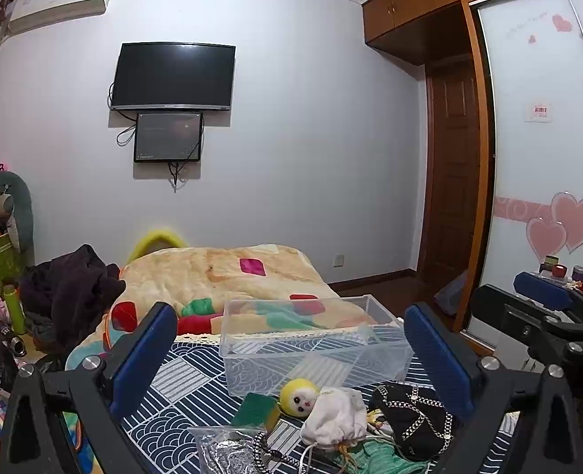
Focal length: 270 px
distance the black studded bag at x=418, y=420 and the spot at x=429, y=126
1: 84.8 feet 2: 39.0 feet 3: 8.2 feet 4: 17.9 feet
3: 8.2 feet

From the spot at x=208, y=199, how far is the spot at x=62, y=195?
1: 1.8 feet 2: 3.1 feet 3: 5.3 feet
2: 3.1 feet

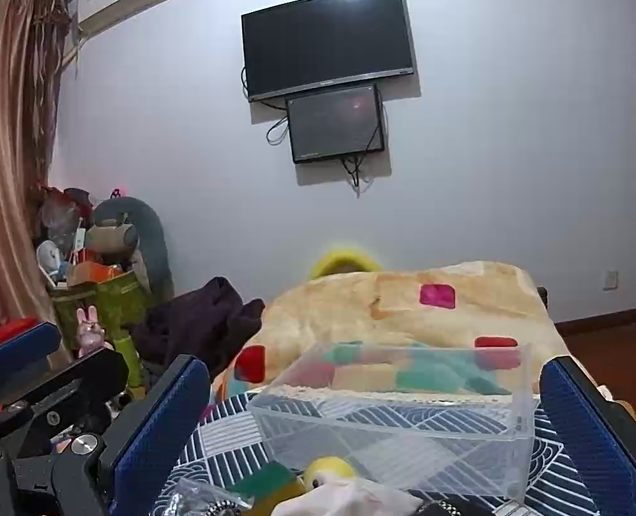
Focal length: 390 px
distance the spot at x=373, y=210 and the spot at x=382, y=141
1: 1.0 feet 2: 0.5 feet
1: 1.0 feet

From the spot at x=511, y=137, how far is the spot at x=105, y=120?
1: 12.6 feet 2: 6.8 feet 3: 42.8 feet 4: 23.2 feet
2: 6.8 feet

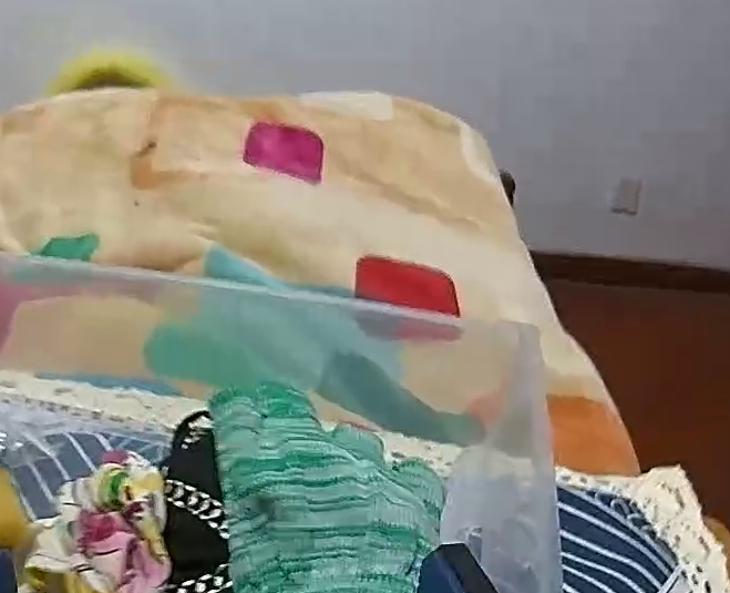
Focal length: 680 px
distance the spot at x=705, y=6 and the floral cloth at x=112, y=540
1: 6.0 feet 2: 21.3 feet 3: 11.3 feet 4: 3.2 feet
1: 6.0 feet

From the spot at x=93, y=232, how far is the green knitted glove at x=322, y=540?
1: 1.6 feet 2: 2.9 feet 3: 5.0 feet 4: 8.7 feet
1: 1.6 feet

